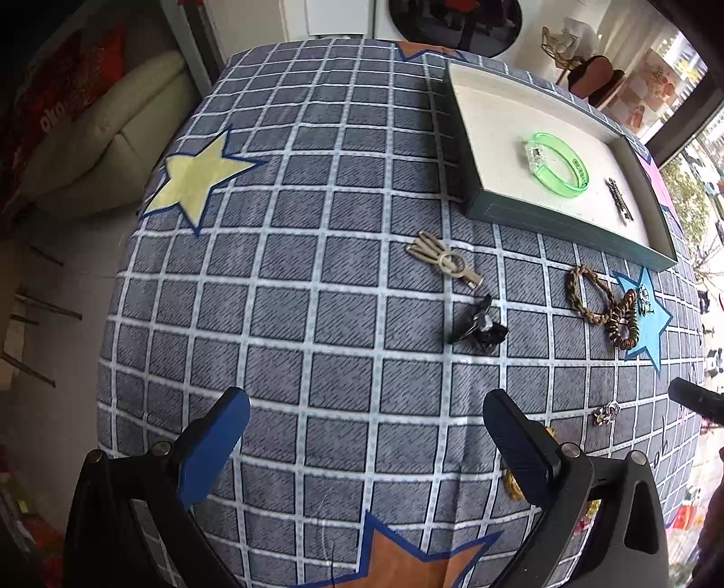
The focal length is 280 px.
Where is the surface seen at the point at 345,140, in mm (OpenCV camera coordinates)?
(-17, -148, 213)

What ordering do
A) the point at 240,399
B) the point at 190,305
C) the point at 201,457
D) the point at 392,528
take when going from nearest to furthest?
the point at 201,457, the point at 240,399, the point at 392,528, the point at 190,305

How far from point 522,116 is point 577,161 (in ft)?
0.29

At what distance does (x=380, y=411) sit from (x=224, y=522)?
145mm

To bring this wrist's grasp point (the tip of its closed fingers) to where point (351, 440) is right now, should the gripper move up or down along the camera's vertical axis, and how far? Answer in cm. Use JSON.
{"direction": "down", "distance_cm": 4.6}

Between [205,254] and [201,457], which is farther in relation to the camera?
[205,254]

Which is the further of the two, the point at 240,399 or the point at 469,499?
the point at 469,499

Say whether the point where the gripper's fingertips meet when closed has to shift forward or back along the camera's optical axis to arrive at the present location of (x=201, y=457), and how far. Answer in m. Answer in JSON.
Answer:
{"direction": "back", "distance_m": 0.064}

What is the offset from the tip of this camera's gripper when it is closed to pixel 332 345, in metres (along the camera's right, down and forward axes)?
(-0.020, -0.012, 0.041)

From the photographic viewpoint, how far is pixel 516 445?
0.246 feet

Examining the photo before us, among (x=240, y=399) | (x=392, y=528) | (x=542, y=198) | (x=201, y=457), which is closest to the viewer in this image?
(x=201, y=457)

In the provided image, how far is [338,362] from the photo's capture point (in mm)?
170

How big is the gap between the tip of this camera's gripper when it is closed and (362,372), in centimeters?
3.8

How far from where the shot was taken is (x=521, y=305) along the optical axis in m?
0.18

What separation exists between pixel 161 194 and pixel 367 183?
0.646ft

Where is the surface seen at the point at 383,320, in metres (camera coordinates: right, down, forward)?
(0.012, 0.007, 0.176)

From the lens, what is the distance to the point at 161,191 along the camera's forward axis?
0.20 meters

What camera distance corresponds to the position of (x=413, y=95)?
9.22 inches

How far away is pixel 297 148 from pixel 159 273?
0.517 ft

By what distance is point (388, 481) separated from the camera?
0.496ft

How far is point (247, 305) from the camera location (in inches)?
6.95

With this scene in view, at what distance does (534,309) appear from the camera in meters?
0.18

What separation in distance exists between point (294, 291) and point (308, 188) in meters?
0.09

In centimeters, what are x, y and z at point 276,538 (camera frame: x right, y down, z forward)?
(-6.2, 15.9, 13.8)

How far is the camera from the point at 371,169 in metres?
0.20

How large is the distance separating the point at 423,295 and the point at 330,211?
0.294ft

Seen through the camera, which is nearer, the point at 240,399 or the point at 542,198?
the point at 240,399
